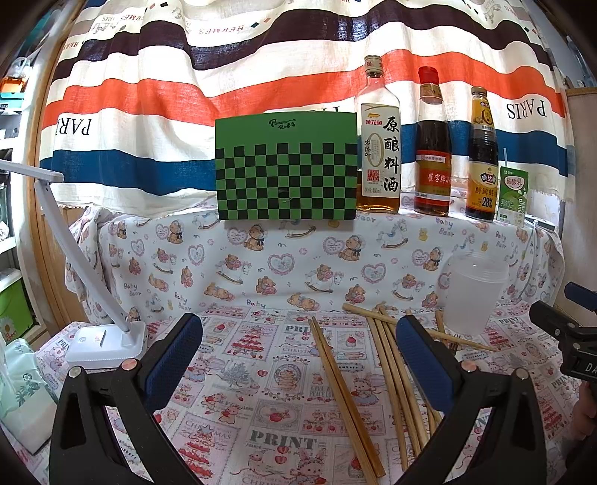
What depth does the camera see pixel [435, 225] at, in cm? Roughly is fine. Its depth is about 28 cm.
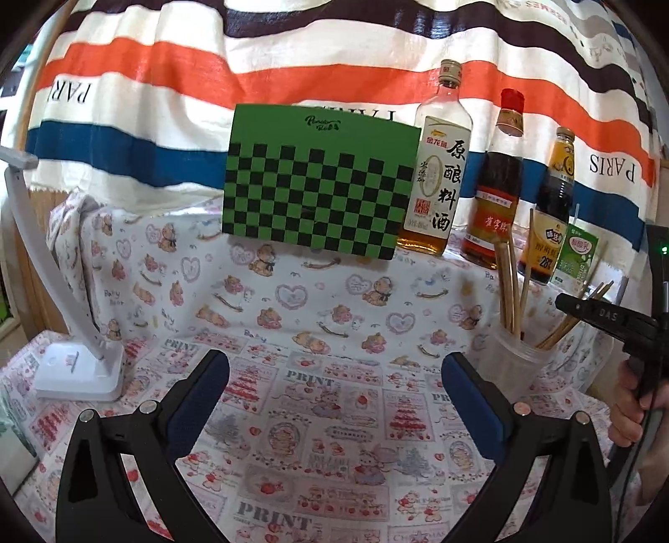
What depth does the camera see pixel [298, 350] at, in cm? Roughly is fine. Its depth is about 32 cm.
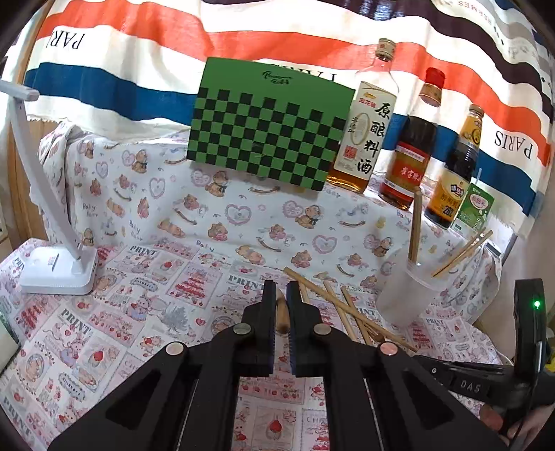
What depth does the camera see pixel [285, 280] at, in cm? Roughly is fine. Its depth is about 32 cm.
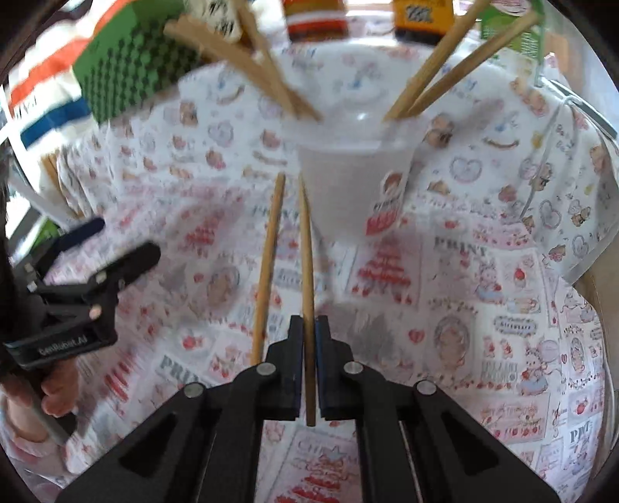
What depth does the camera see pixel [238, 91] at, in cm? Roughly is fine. Its depth is about 18 cm.
